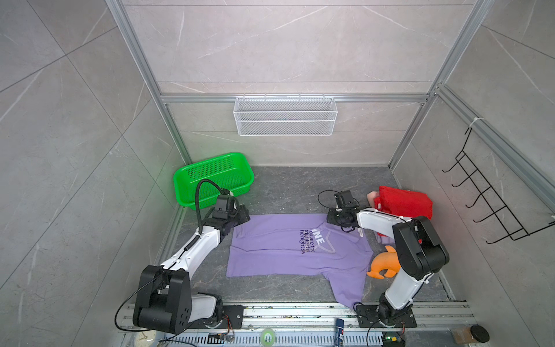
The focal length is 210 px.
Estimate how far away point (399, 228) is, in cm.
50.6
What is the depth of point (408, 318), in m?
0.745
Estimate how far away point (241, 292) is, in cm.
80.9
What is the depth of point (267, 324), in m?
0.742
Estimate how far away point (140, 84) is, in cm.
84.1
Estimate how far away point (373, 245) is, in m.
0.923
